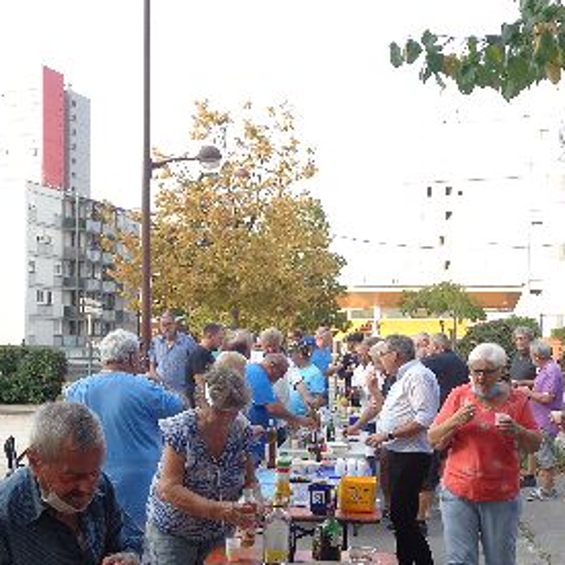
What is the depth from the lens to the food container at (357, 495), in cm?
640.2
